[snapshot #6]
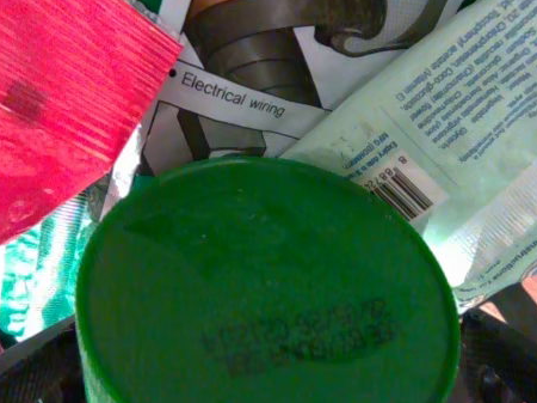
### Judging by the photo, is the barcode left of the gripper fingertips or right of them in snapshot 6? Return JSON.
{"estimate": "right"}

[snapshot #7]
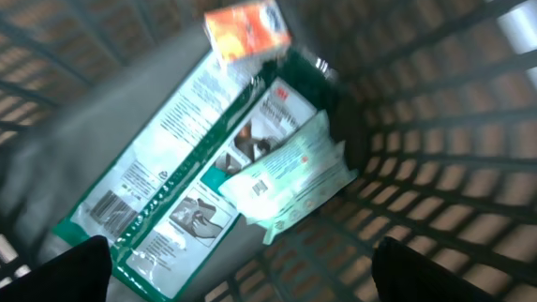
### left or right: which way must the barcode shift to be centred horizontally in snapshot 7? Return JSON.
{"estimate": "right"}

